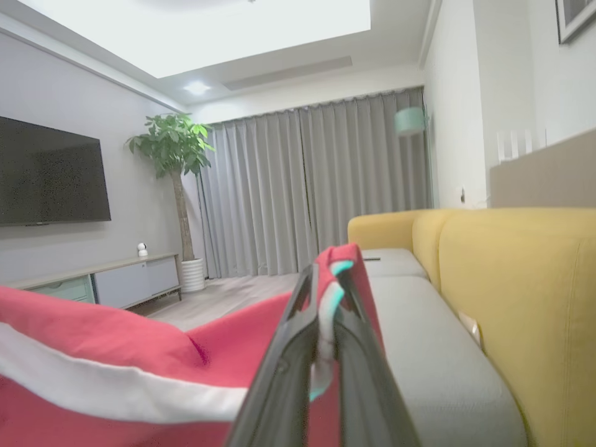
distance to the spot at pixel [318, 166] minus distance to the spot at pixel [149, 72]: 0.78 m
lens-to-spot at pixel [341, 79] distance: 3.79 m
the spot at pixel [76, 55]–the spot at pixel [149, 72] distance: 0.59 m
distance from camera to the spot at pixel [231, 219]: 4.23 m
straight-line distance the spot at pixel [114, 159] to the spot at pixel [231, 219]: 1.54 m
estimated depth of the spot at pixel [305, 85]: 3.90 m
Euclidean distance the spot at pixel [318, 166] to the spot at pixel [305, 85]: 0.99 m
